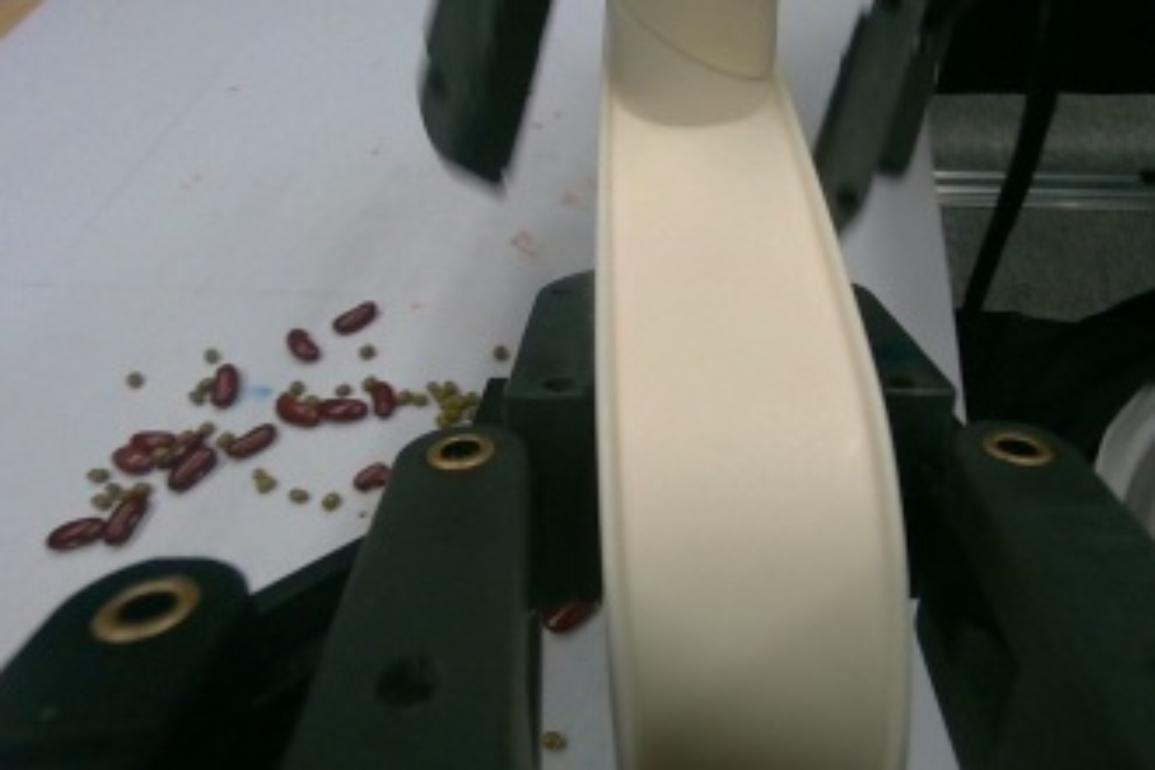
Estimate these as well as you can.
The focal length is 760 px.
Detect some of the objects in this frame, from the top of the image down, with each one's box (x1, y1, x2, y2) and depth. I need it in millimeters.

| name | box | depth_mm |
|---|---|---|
| red kidney bean | [210, 364, 242, 410] | 256 |
| red kidney bean | [368, 382, 399, 420] | 245 |
| red kidney bean | [276, 392, 322, 427] | 246 |
| red kidney bean | [318, 399, 368, 424] | 243 |
| red kidney bean | [224, 424, 276, 458] | 240 |
| red kidney bean | [130, 430, 178, 452] | 244 |
| red kidney bean | [168, 444, 217, 494] | 236 |
| red kidney bean | [112, 444, 154, 476] | 239 |
| red kidney bean | [102, 497, 150, 546] | 224 |
| red kidney bean | [46, 518, 105, 553] | 224 |
| red kidney bean | [539, 602, 598, 634] | 198 |

